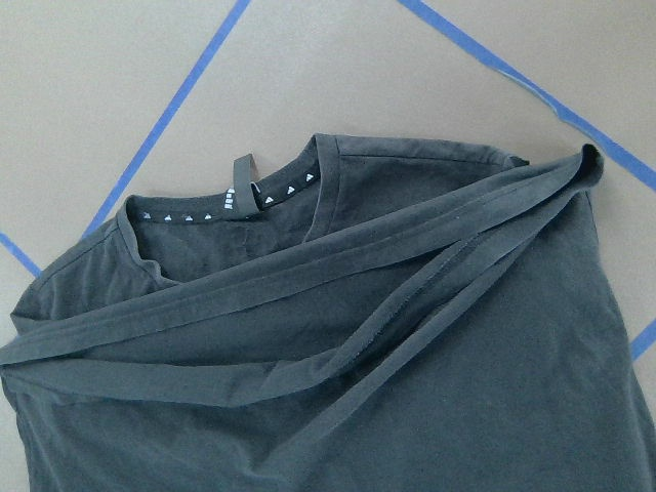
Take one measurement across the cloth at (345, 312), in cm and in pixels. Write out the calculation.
Real size ≈ 51.9 cm
Opposite edges: (12, 312), (619, 312)
Apparent size = 619 − 12 = 607 px
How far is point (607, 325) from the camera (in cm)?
31.9
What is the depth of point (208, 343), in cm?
39.6
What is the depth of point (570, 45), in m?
0.33
